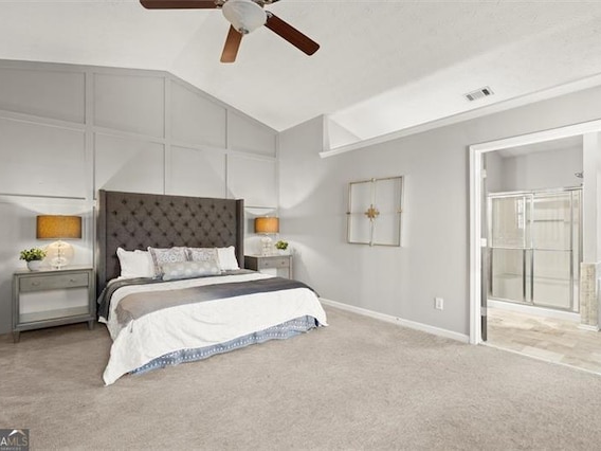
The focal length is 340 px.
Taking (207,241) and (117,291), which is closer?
(117,291)

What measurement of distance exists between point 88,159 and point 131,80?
1.20 m

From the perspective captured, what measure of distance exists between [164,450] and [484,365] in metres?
2.52

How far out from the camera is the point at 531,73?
322 cm

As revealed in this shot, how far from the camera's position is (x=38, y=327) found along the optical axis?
3.52m

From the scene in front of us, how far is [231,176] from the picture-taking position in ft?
17.5

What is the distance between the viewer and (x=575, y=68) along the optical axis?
3011 millimetres

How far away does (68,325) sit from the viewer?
398cm

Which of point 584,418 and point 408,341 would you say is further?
point 408,341

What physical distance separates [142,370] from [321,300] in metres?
2.97

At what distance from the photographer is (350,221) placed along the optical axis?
4736 mm

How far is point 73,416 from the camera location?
2.06m

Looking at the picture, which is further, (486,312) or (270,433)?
(486,312)

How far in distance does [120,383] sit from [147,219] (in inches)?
95.2

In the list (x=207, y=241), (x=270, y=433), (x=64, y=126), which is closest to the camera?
(x=270, y=433)

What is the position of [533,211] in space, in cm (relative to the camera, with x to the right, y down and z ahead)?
(353, -22, 508)

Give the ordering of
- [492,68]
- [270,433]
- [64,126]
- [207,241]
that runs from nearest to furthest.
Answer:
[270,433], [492,68], [64,126], [207,241]

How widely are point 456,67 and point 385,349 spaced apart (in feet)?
9.51

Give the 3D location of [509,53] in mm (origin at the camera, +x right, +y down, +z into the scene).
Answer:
(1897, -1560, 3046)

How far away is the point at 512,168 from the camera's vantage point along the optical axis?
5.66 meters

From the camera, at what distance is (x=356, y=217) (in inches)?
184

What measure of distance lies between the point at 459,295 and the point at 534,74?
7.47 ft

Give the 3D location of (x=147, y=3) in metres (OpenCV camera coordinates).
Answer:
(-1.00, -1.45, 2.20)
